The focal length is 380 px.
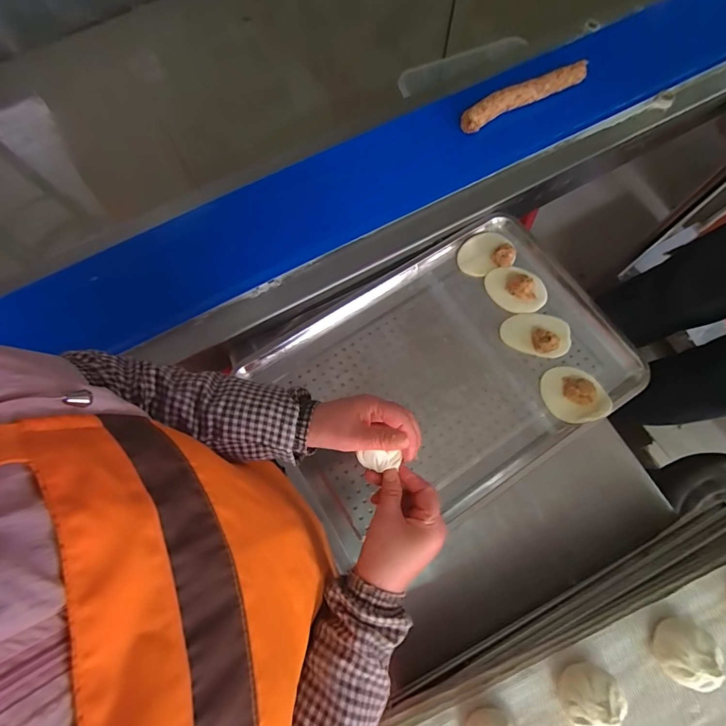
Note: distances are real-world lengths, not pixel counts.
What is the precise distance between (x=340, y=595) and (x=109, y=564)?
0.209 metres

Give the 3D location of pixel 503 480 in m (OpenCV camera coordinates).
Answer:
(0.212, 0.177, 0.577)

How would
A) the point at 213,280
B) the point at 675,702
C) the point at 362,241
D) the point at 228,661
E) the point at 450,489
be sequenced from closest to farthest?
the point at 228,661 → the point at 675,702 → the point at 450,489 → the point at 362,241 → the point at 213,280

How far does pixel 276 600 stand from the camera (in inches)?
10.05

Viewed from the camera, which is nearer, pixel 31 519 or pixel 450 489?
pixel 31 519

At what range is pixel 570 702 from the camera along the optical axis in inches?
14.14

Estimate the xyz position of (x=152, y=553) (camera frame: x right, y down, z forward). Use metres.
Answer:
(-0.111, 0.101, 0.204)

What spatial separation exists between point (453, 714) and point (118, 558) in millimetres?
382

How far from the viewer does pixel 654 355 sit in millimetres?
1167

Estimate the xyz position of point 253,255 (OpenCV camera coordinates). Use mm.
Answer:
(-218, -213, 762)

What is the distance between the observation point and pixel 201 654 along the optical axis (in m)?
0.197

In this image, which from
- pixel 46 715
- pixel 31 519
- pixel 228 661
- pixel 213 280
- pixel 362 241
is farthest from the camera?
pixel 213 280

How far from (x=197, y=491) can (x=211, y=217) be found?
1.939 ft

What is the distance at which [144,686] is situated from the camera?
175 millimetres

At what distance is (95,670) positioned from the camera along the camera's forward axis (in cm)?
16.8

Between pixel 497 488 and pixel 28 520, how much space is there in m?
0.544

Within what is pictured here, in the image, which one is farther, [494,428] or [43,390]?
[494,428]

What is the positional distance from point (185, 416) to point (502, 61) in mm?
933

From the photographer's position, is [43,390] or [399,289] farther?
[399,289]

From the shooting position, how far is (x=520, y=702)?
0.385 metres

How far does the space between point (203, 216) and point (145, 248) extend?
119 millimetres

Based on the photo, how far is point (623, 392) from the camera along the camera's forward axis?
0.621m

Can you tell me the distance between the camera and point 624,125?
2.476 feet
